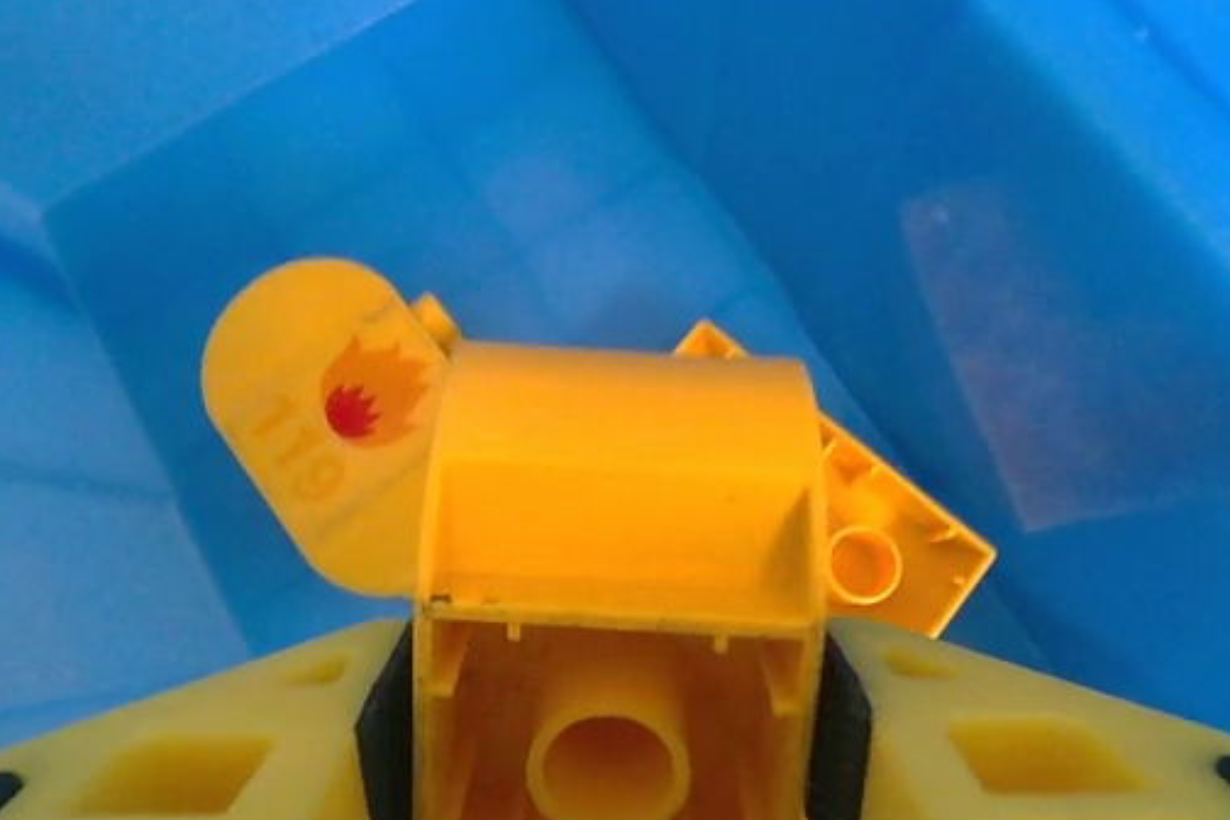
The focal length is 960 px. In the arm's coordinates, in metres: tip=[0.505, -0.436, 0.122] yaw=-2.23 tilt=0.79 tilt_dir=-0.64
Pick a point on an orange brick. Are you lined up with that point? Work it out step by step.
Orange brick: at (623, 457)
Where the gripper would land, going straight down: (615, 665)
Error right in the picture ≈ 0.001 m
Error up in the picture ≈ 0.017 m
Picture right, in the arm's axes = (cos(yaw), sin(yaw)) = (cos(-2.23), sin(-2.23)) = (-0.612, -0.790)
Picture up, in the arm's axes = (-sin(yaw), cos(yaw)) = (0.790, -0.612)
Move = error right × picture right + error up × picture up = 0.001 × (-0.612, -0.790) + 0.017 × (0.790, -0.612) = (0.013, -0.011) m
New position = tip + move = (0.505, -0.436) + (0.013, -0.011) = (0.518, -0.447) m
Distance to move = √(0.013² + (-0.011)²) = 0.017 m
Lined up (within 0.02 m)? 0.017 < 0.02, so yes
